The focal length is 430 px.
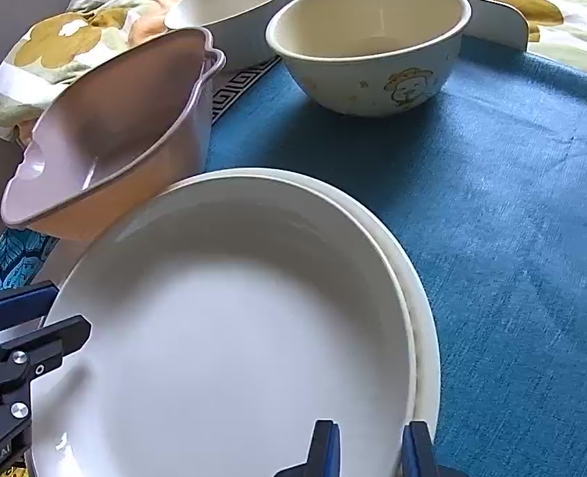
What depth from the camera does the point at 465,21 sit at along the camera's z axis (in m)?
0.189

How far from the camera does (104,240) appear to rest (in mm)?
196

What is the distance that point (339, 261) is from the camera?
157 mm

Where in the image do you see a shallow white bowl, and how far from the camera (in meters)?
(238,4), 0.336 meters

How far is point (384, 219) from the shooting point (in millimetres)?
202

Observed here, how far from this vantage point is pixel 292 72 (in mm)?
223

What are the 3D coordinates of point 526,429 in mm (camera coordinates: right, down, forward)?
(87, 70, 132)

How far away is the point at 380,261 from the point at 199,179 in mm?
96

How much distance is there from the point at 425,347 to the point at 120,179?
0.497ft

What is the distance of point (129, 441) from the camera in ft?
0.523

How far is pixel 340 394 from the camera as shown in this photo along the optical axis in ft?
0.450

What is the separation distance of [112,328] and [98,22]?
97.7cm

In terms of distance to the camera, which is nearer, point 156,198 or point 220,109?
point 156,198

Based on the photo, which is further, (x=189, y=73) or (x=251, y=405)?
(x=189, y=73)

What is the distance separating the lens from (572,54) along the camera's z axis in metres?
0.470

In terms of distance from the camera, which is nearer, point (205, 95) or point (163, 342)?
point (163, 342)

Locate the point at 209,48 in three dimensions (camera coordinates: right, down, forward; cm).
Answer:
(-5.1, -11.1, 22.7)

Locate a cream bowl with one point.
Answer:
(366, 53)

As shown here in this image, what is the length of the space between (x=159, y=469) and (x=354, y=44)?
26.9 centimetres
